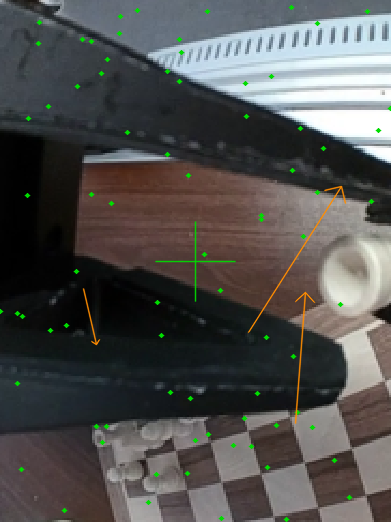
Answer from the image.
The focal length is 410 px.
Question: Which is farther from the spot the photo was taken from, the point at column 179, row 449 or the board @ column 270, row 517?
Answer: The point at column 179, row 449

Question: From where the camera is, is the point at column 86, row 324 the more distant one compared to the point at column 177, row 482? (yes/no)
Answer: No

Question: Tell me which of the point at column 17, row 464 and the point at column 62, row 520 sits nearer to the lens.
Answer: The point at column 62, row 520

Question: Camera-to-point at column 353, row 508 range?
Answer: Approximately 19.5 cm

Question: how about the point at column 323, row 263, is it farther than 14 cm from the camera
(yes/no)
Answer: No

